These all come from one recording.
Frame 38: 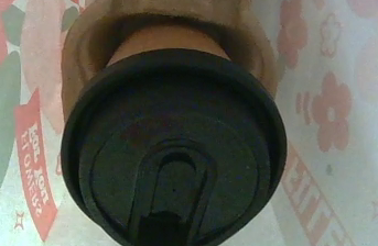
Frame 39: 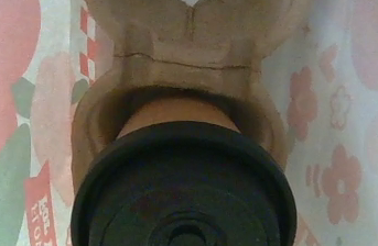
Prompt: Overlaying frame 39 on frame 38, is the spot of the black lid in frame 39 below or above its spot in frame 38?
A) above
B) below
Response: B

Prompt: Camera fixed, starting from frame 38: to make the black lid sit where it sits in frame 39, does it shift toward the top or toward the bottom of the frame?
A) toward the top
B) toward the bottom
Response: B

